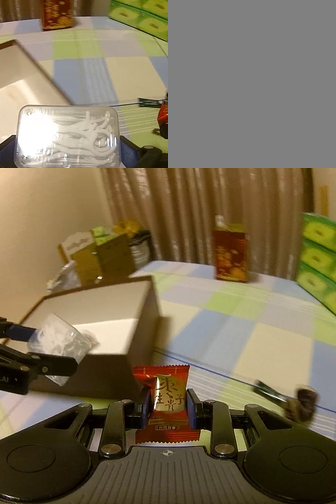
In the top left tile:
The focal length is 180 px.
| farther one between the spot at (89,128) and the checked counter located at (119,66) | the checked counter located at (119,66) |
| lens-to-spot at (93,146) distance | 120 mm |
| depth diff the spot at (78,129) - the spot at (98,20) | -565 mm |
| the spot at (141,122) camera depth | 362 mm |
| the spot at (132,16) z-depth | 642 mm |
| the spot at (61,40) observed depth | 565 mm |
